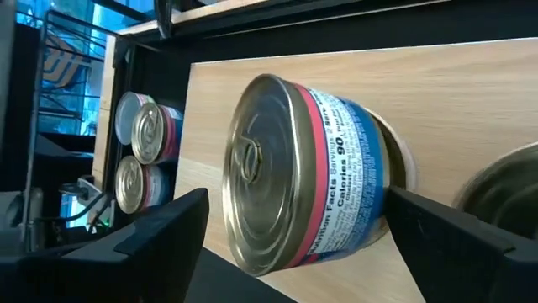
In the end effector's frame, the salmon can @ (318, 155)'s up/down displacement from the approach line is 0.02m up.
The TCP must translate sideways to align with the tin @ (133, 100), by 0.23m left.
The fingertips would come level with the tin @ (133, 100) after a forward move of 0.33m.
